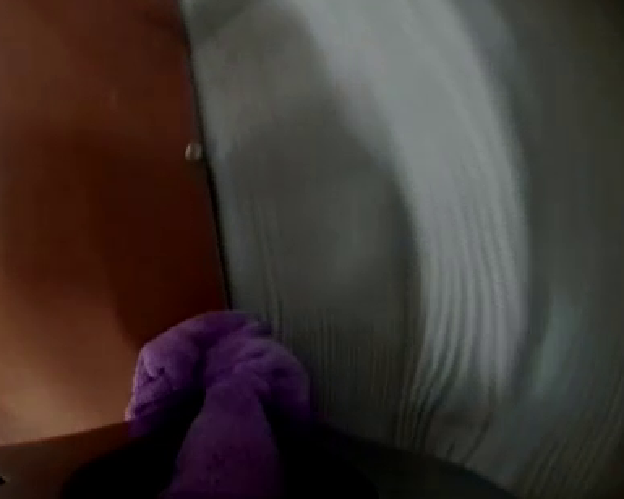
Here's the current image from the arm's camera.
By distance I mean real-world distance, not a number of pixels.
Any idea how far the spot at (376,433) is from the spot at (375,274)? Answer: Around 7.6 cm.
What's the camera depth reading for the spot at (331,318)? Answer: Close to 8.7 cm.
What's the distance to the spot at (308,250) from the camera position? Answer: That's 9.0 cm.
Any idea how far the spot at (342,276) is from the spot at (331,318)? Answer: I'd say 1.6 cm.
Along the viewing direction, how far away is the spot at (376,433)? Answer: The camera is 9.6 cm from the spot at (376,433).
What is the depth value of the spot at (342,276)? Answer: Around 8.5 cm.
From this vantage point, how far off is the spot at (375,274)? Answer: Estimated at 8.0 cm.
